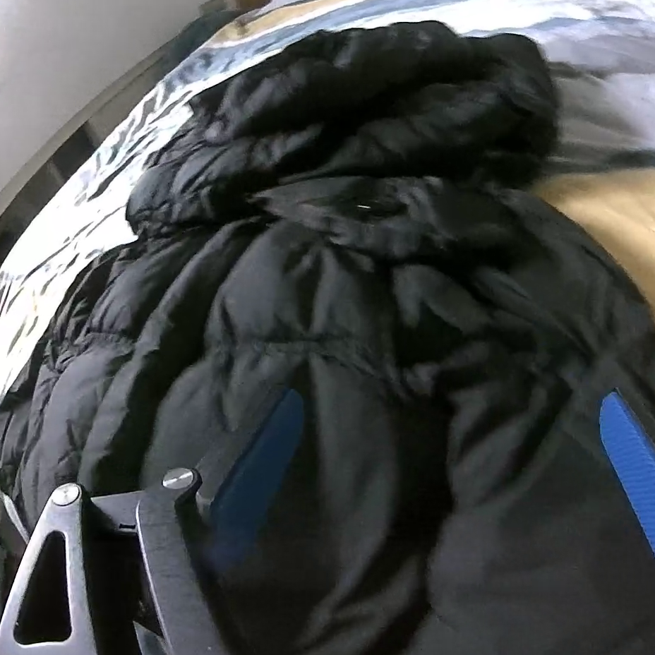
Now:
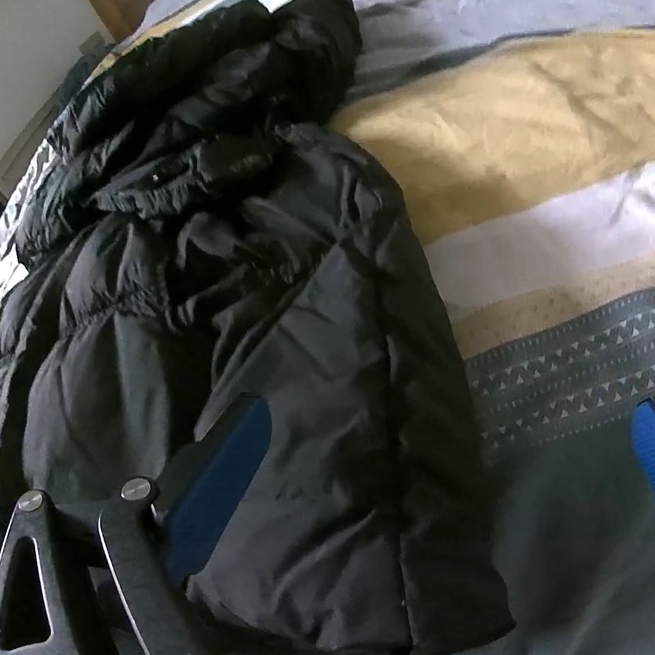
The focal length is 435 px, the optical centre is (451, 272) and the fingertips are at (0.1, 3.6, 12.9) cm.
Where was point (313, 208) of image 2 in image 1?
[564, 302]
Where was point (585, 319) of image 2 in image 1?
out of view
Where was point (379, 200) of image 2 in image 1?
[645, 319]
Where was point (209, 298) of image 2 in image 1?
[451, 374]
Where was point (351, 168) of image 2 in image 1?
[604, 271]
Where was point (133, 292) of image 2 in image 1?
[340, 337]
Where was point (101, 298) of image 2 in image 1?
[286, 328]
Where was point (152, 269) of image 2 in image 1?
[373, 321]
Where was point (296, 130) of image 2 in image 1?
[518, 197]
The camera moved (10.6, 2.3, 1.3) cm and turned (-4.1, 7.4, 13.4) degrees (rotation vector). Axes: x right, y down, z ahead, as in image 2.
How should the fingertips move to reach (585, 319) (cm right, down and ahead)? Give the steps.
In image 1: out of view, so can't triangulate
Estimated depth: about 19.1 cm
Right of the camera: about 6.1 cm
Down from the camera: about 2.1 cm
From the fingertips = (right, down, depth) - fingertips = (6.1, 2.1, 19.1) - (0.1, 3.6, 12.9) = (6.0, -1.5, 6.2) cm
Between the fingers? no
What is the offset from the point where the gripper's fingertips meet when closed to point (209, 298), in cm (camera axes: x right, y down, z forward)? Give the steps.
In image 1: (451, 374)
Lens distortion: too large to triangulate
Estimated depth: about 19.9 cm
Right of the camera: about -12.5 cm
Down from the camera: about 1.4 cm
From the fingertips = (right, down, depth) - fingertips = (-12.5, 1.4, 19.9) - (0.1, 3.6, 12.9) = (-12.6, -2.2, 7.0) cm
Between the fingers? no
